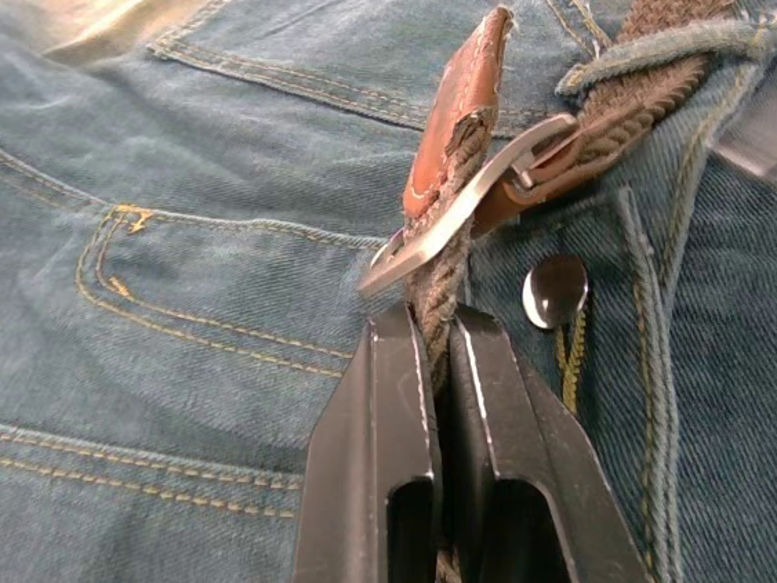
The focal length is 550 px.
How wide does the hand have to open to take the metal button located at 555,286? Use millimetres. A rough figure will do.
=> 12
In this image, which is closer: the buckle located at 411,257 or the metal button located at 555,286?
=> buckle
